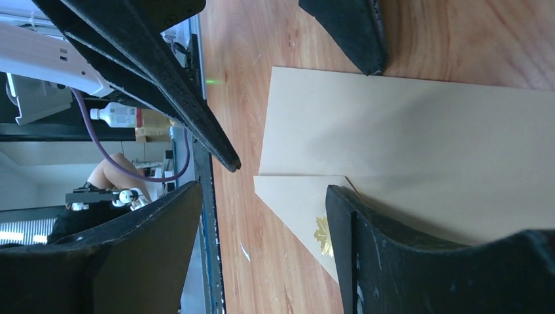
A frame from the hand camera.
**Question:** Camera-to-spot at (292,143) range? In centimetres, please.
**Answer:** 19.8

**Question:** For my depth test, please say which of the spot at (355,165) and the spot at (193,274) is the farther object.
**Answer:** spot at (193,274)

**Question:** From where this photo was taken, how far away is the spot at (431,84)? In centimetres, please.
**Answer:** 10.1

